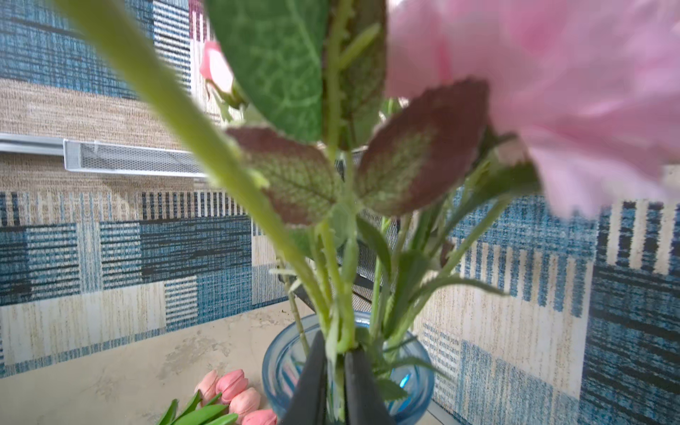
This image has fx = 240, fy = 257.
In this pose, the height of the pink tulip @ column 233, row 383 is 4.5cm.
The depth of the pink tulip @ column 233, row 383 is 36.3cm.
